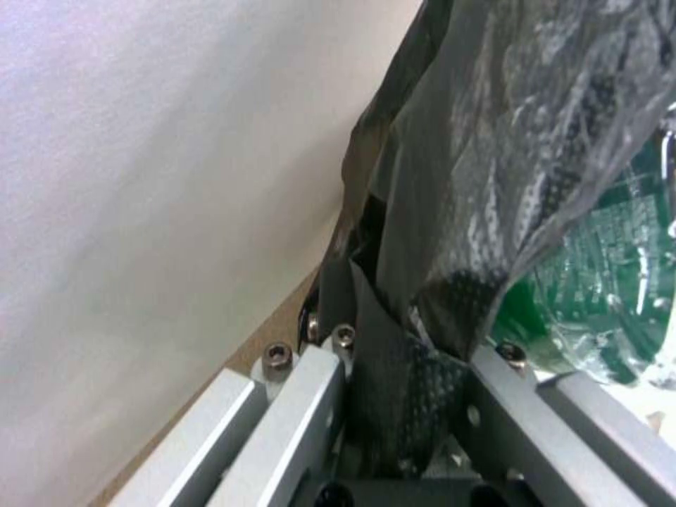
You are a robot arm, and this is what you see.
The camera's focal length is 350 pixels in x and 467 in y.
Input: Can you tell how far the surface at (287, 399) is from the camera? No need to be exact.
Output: 77 millimeters
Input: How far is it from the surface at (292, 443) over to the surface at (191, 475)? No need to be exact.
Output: 19 millimeters
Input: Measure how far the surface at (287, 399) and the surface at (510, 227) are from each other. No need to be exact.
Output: 55 millimeters
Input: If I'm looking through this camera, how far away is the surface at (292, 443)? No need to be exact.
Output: 68 millimeters
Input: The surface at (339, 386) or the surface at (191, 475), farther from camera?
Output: the surface at (339, 386)
